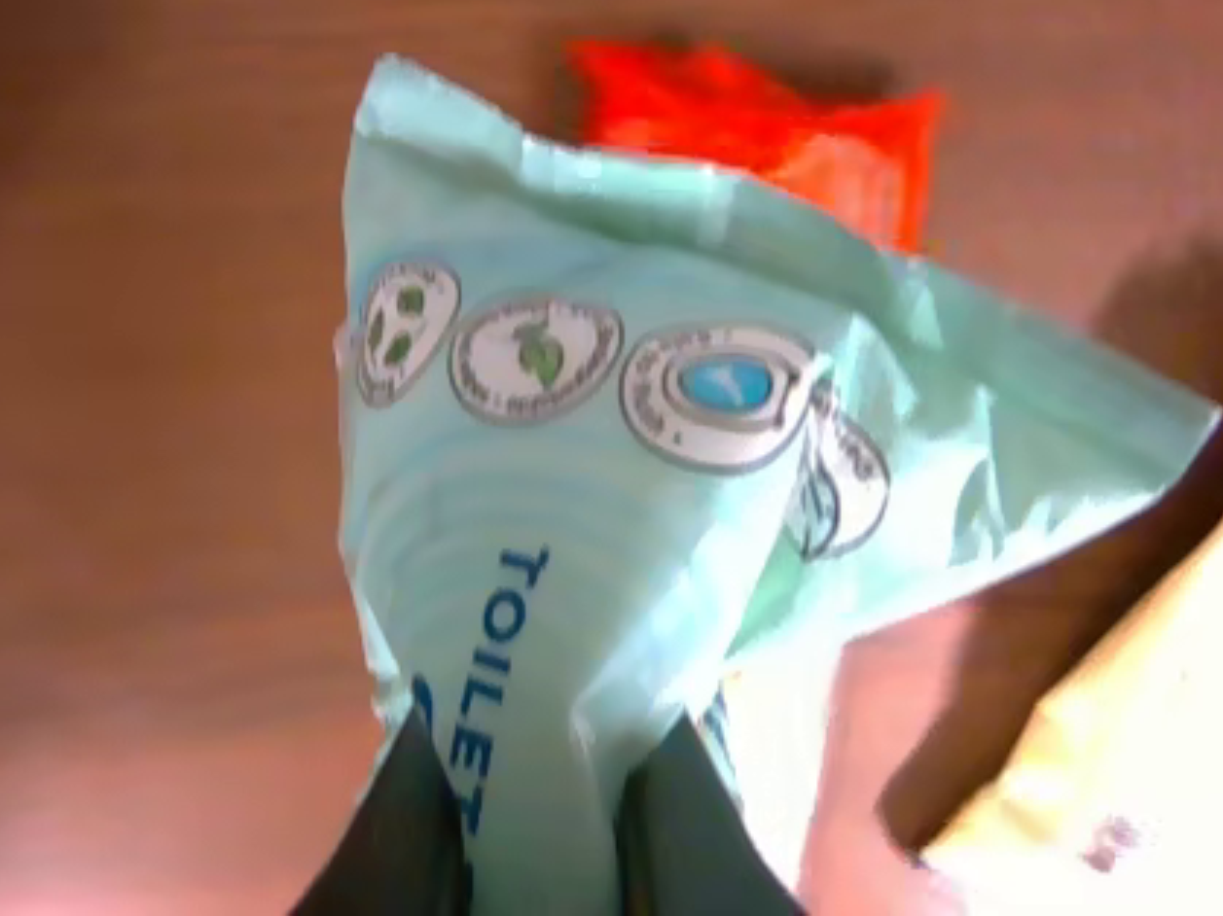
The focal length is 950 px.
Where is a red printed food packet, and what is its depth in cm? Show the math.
Position in the image: (681, 103)
Opposite edges: (591, 105), (925, 173)
Span in the image = sqrt((925 - 591)**2 + (173 - 105)**2) = 341 px
Real span ~ 8.9 cm
Depth = focal length * real span / span in the image = 950 * 8.9 / 341 = 24.8 cm
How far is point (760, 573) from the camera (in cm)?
9.4
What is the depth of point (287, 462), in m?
0.268
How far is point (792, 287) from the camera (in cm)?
10.2
